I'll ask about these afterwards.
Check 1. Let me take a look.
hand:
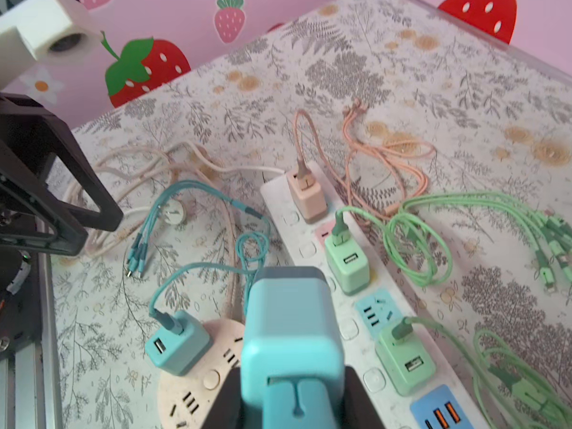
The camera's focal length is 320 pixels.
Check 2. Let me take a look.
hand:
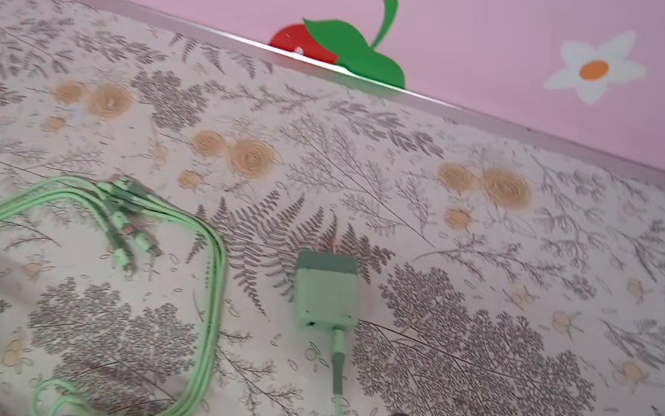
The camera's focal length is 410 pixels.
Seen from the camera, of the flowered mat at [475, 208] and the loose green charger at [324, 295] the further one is the flowered mat.
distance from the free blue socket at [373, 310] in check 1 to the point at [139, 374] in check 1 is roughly 24.1 cm
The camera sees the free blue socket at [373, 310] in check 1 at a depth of 29.2 cm.
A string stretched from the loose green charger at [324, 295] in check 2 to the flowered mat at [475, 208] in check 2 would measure 16.1 cm.
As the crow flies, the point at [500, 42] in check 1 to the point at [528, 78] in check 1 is 10.8 cm.
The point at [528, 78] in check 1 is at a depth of 44.2 cm.
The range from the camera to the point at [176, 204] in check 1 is 40.2 cm.
